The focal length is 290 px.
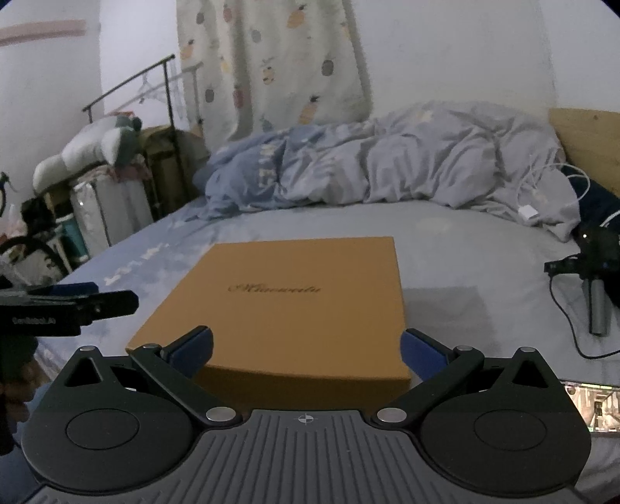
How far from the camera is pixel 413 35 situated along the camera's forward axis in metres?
1.017

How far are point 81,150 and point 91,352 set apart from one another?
1590 millimetres

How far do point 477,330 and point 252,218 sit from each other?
77.9cm

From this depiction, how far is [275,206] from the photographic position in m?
1.015

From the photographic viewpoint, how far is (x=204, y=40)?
4.303 feet

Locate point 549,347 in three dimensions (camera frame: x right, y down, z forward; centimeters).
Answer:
(33.7, 11.9, 28.8)

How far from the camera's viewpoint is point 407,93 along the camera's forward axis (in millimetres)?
1164

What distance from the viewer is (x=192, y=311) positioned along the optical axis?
12.05 inches

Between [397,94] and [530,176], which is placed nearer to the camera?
[530,176]

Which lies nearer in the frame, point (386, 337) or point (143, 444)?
point (143, 444)

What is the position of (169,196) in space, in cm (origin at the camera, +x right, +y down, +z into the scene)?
(-80.4, -37.8, 154.3)

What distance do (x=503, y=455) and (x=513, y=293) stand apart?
493 mm

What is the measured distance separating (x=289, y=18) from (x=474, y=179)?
49.44 inches

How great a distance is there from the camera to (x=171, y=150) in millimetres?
1542

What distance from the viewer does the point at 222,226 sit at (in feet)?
3.065

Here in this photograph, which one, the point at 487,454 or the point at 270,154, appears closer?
the point at 487,454

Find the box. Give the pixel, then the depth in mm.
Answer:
(295,302), 298 mm

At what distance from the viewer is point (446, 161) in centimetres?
86.2
